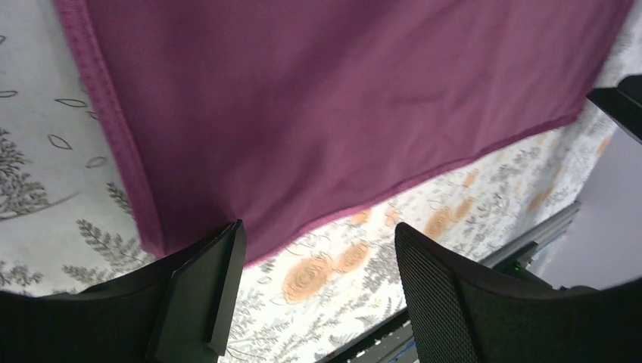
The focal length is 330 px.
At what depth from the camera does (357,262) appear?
25.4 centimetres

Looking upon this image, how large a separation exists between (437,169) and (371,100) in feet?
0.339

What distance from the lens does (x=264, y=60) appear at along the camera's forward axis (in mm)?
133

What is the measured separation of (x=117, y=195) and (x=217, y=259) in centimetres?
5.0

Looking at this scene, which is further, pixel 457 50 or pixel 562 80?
pixel 562 80

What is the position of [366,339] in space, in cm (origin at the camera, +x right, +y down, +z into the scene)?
(4.7, 16.3, 34.1)

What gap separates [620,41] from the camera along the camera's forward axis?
1.223 ft

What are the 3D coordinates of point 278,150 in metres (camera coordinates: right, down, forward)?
(-0.021, -0.017, 0.155)

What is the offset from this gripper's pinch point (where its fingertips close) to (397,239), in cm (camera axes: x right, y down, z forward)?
(3.5, 0.5, -0.6)

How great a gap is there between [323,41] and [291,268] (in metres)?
0.135

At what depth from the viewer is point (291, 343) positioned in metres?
0.252

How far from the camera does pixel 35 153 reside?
104 mm

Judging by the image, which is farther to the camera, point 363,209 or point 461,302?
point 363,209

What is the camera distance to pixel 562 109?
35.5cm

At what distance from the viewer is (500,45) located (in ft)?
0.753

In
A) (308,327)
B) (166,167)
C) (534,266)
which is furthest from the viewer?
(534,266)

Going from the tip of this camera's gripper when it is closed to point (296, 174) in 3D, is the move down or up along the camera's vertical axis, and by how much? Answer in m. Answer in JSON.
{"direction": "up", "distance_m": 0.024}

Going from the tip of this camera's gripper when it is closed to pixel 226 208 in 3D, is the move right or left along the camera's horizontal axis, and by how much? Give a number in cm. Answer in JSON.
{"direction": "left", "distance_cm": 4.3}

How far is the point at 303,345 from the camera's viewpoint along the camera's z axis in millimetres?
265

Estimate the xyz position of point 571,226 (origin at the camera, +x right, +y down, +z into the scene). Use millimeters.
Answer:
(554, 93, 717)

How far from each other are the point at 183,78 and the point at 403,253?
108mm

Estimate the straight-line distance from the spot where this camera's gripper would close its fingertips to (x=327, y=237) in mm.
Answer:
68

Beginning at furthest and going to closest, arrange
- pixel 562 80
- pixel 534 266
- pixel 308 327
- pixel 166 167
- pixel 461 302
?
pixel 534 266 > pixel 562 80 > pixel 308 327 > pixel 166 167 > pixel 461 302

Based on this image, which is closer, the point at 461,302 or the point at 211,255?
the point at 461,302

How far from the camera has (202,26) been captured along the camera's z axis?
0.374 feet

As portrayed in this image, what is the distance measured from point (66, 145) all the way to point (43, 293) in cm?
6.2

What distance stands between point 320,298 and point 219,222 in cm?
12.4
